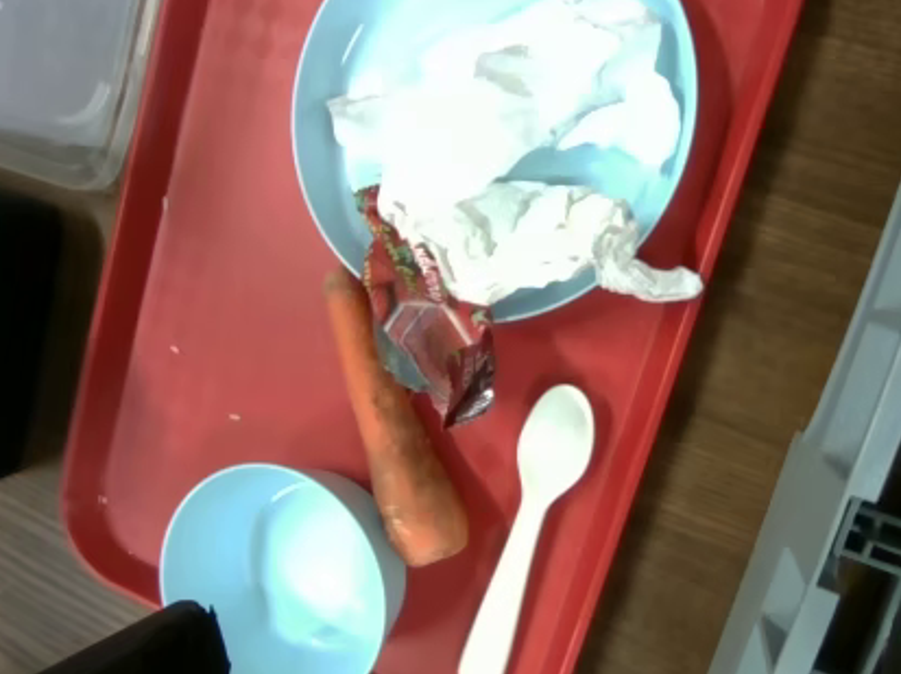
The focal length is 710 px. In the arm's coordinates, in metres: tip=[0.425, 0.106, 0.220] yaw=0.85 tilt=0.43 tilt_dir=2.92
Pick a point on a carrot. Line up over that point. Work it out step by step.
Carrot: pixel (417, 500)
Spot straight below the gripper: (660, 437)
Gap right in the picture ≈ -0.103 m
Gap up in the picture ≈ -0.029 m
Picture right, in the arm's axes = (cos(yaw), sin(yaw)) = (cos(0.85), sin(0.85)) = (0.660, 0.751)
Picture up, in the arm's axes = (-sin(yaw), cos(yaw)) = (-0.751, 0.660)
Move = gap right * picture right + gap up * picture up = -0.103 * (0.660, 0.751) + (-0.029) * (-0.751, 0.660) = (-0.046, -0.096) m
New position = tip + move = (0.425, 0.106) + (-0.046, -0.096) = (0.379, 0.010) m
Length of the move = sqrt((-0.046)^2 + (-0.096)^2) = 0.106 m
Lined up to begin with (within 0.02 m)? 0.106 >= 0.02, so no
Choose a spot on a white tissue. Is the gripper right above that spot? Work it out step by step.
White tissue: pixel (529, 232)
Spot straight below the gripper: (660, 437)
Gap right in the picture ≈ -0.052 m
Gap up in the picture ≈ 0.085 m
Picture right, in the arm's axes = (cos(yaw), sin(yaw)) = (cos(0.85), sin(0.85)) = (0.660, 0.751)
Picture up, in the arm's axes = (-sin(yaw), cos(yaw)) = (-0.751, 0.660)
Move = gap right * picture right + gap up * picture up = -0.052 * (0.660, 0.751) + 0.085 * (-0.751, 0.660) = (-0.098, 0.017) m
New position = tip + move = (0.425, 0.106) + (-0.098, 0.017) = (0.327, 0.123) m
Length of the move = sqrt((-0.098)^2 + 0.017^2) = 0.099 m
Lined up (within 0.02 m)? 0.099 >= 0.02, so no
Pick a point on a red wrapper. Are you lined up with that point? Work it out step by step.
Red wrapper: pixel (437, 328)
Spot straight below the gripper: (660, 437)
Gap right in the picture ≈ -0.094 m
Gap up in the picture ≈ 0.046 m
Picture right, in the arm's axes = (cos(yaw), sin(yaw)) = (cos(0.85), sin(0.85)) = (0.660, 0.751)
Picture up, in the arm's axes = (-sin(yaw), cos(yaw)) = (-0.751, 0.660)
Move = gap right * picture right + gap up * picture up = -0.094 * (0.660, 0.751) + 0.046 * (-0.751, 0.660) = (-0.097, -0.040) m
New position = tip + move = (0.425, 0.106) + (-0.097, -0.040) = (0.328, 0.066) m
Length of the move = sqrt((-0.097)^2 + (-0.040)^2) = 0.105 m
Lined up (within 0.02 m)? 0.105 >= 0.02, so no
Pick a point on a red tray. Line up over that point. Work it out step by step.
Red tray: pixel (210, 378)
Spot straight below the gripper: (660, 437)
Gap right in the picture ≈ -0.237 m
Gap up in the picture ≈ 0.020 m
Picture right, in the arm's axes = (cos(yaw), sin(yaw)) = (cos(0.85), sin(0.85)) = (0.660, 0.751)
Picture up, in the arm's axes = (-sin(yaw), cos(yaw)) = (-0.751, 0.660)
Move = gap right * picture right + gap up * picture up = -0.237 * (0.660, 0.751) + 0.020 * (-0.751, 0.660) = (-0.171, -0.165) m
New position = tip + move = (0.425, 0.106) + (-0.171, -0.165) = (0.254, -0.059) m
Length of the move = sqrt((-0.171)^2 + (-0.165)^2) = 0.238 m
Lined up to begin with (within 0.02 m)? 0.238 >= 0.02, so no
